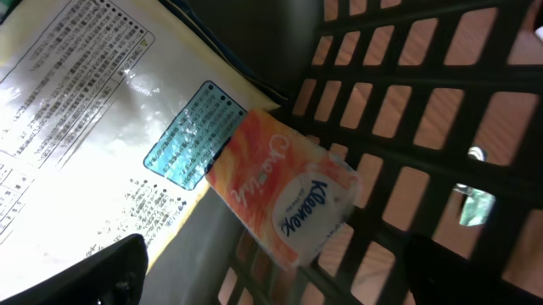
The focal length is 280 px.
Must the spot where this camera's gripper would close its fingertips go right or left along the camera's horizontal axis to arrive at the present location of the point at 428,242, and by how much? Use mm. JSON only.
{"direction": "right", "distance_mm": 60}

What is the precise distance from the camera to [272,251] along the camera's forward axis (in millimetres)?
130

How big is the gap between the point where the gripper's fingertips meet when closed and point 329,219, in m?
0.04

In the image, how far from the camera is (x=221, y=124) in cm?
15.7

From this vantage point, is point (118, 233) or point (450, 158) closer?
point (450, 158)

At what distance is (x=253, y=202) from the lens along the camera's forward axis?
0.455 ft

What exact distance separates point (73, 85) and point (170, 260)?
0.13m

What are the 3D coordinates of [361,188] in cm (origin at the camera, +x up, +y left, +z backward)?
(-1.7, -4.2, -13.2)

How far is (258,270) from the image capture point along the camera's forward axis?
6.89 inches

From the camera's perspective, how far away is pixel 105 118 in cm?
13.5

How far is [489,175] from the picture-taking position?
0.309 feet

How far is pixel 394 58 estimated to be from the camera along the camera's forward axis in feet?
0.45

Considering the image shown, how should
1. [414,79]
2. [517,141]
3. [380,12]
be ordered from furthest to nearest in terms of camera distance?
[380,12], [414,79], [517,141]

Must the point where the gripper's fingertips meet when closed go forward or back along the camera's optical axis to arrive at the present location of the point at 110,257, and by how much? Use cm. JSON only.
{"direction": "back", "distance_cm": 1.9}

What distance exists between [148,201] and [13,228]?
0.06m

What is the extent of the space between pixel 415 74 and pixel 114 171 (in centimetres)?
15.6

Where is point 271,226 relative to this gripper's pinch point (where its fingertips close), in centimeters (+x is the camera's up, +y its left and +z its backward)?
(-0.1, 0.0, -3.5)

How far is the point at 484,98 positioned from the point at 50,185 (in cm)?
19.3

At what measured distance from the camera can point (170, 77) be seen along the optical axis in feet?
0.46

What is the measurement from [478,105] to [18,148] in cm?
19.5

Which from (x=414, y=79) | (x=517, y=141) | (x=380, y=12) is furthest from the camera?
(x=380, y=12)

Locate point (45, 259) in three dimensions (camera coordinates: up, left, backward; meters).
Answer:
(-0.054, 0.115, -0.137)

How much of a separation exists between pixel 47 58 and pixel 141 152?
5.7 cm

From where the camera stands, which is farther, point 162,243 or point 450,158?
point 162,243

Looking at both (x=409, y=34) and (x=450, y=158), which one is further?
(x=409, y=34)

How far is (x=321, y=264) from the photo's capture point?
5.49 inches

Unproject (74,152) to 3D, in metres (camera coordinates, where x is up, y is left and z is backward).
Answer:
(0.001, 0.097, -0.133)
